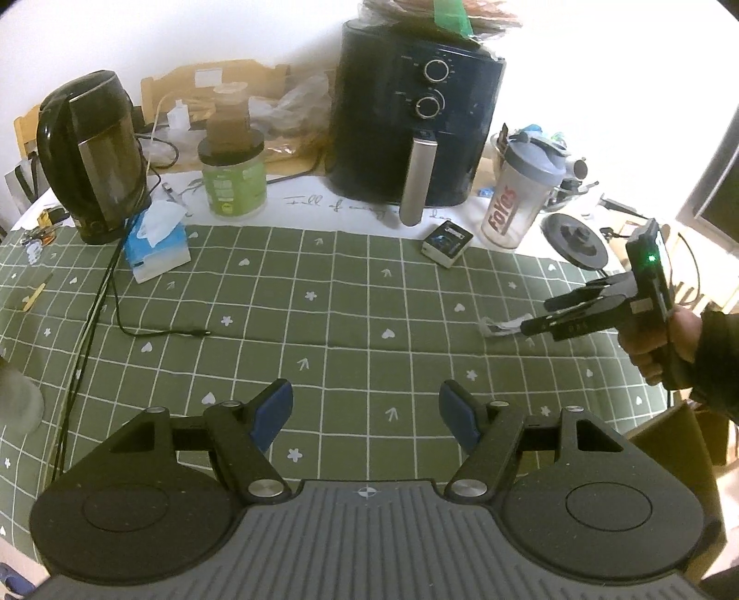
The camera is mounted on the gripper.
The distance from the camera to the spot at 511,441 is 0.072 m.
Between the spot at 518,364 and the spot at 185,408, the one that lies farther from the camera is the spot at 518,364.
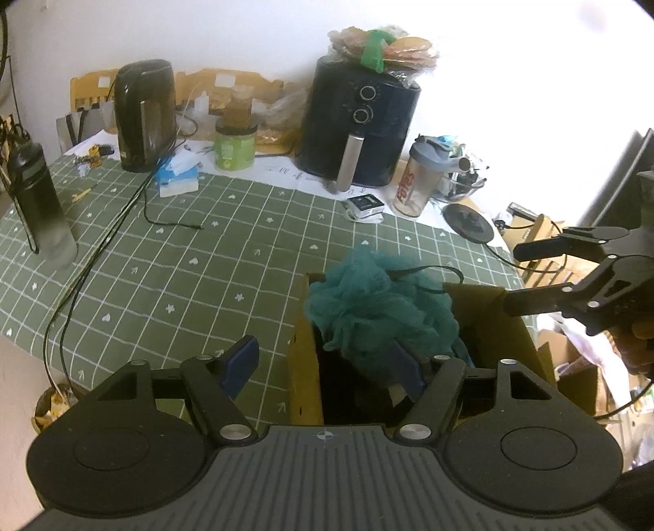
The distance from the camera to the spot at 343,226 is 0.586 m.
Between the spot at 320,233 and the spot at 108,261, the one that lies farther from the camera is the spot at 320,233.
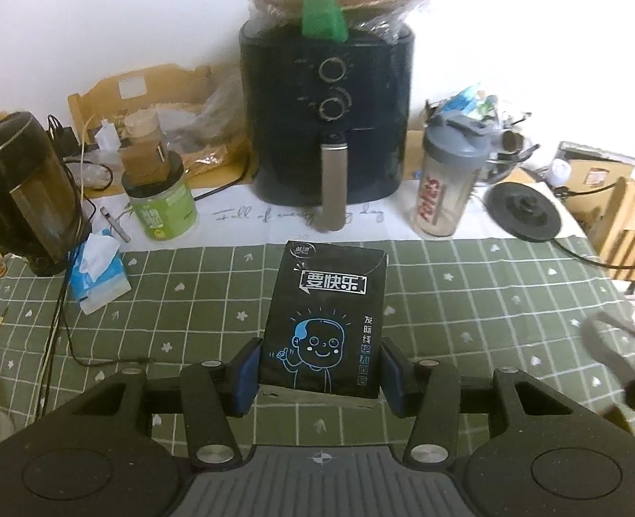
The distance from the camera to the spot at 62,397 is 0.354 m.
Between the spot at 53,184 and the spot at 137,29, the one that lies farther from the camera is the spot at 137,29.
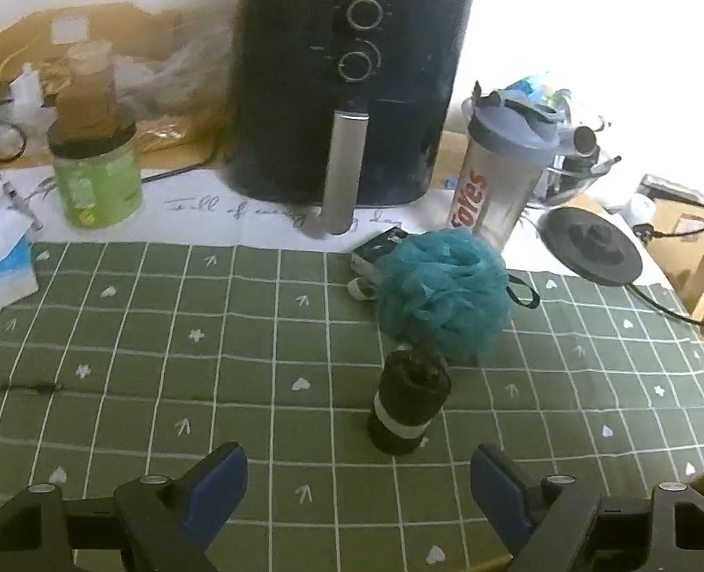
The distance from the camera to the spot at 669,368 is 0.481 m.
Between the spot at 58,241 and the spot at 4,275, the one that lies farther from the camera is the spot at 58,241.
